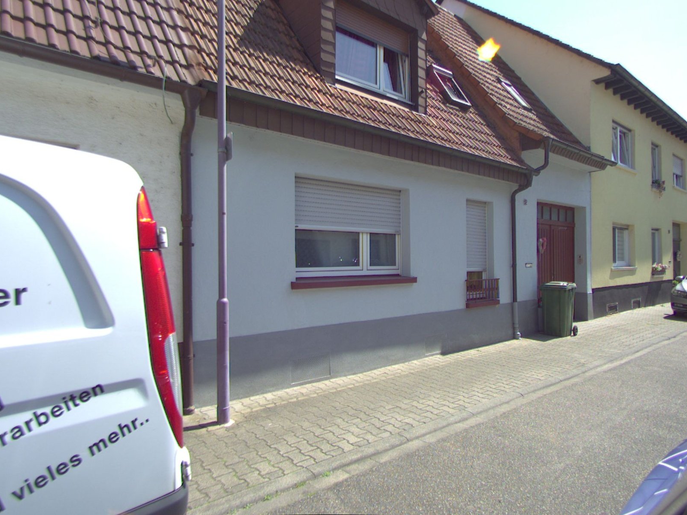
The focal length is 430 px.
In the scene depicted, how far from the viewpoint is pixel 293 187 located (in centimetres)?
532

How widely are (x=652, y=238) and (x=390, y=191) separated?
12.2 metres

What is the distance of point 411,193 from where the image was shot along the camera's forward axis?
6688mm

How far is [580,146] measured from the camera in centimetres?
914

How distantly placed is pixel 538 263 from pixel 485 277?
1794mm

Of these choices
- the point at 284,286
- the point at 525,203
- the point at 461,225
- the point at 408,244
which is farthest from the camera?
the point at 525,203

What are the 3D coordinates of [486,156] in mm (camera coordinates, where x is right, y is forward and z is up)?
(2398, 7215, 1631)

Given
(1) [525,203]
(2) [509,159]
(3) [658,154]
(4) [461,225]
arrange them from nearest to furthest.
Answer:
(4) [461,225], (2) [509,159], (1) [525,203], (3) [658,154]

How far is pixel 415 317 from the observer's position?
666 centimetres

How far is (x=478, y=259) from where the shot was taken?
808cm

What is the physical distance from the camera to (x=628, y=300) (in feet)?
42.0

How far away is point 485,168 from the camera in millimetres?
7455

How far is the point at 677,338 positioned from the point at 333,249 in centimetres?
739

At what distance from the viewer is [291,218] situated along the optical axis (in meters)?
5.26

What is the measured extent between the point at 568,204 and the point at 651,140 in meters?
6.05

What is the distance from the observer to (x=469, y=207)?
7919 mm

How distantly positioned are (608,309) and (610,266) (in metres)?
1.12

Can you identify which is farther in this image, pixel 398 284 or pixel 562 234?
pixel 562 234

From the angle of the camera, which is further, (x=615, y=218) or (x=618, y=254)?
(x=618, y=254)

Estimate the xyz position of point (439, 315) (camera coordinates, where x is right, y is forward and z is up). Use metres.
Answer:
(1.57, 7.02, -0.91)

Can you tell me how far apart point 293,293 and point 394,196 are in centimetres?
243

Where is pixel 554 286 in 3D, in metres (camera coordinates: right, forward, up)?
(4.29, 8.83, -0.57)

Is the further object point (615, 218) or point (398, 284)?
point (615, 218)
